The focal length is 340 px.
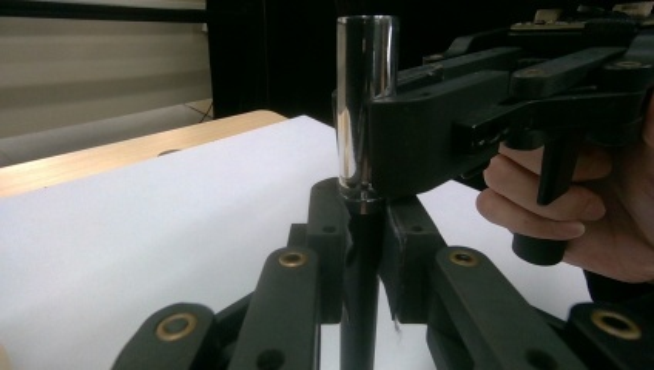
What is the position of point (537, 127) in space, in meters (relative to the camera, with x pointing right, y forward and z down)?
(0.056, 0.089, -0.016)

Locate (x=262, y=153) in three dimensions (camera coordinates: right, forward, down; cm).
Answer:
(-9.1, 47.6, -4.5)

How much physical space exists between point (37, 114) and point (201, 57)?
738 millimetres

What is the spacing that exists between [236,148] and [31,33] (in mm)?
1166

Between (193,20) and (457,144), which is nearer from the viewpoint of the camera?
(457,144)

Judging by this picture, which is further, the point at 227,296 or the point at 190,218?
the point at 190,218

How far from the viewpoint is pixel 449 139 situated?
7.8cm

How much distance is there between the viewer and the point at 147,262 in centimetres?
27.7

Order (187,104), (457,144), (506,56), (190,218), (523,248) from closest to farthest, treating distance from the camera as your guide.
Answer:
1. (457,144)
2. (506,56)
3. (523,248)
4. (190,218)
5. (187,104)

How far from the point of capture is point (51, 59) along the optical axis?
1.185 m

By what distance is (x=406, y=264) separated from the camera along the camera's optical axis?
2.65 inches

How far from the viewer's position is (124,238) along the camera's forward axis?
0.970ft

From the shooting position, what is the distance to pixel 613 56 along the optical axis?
10.0 cm

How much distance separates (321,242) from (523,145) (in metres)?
0.063

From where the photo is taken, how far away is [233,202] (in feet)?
1.198

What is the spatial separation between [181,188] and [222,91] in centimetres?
111.7

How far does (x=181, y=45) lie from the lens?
1564 mm
